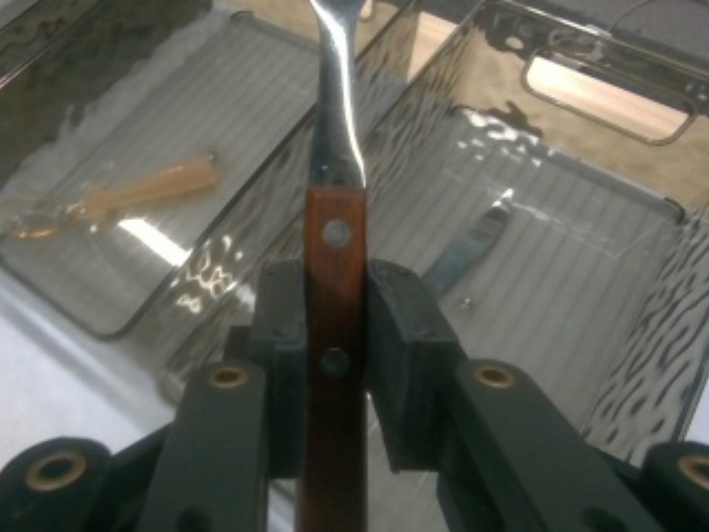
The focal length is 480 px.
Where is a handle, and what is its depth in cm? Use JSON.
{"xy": [187, 178], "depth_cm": 28.8}
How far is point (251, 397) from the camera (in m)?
0.06
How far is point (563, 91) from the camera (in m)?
0.27
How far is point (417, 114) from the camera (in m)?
0.26
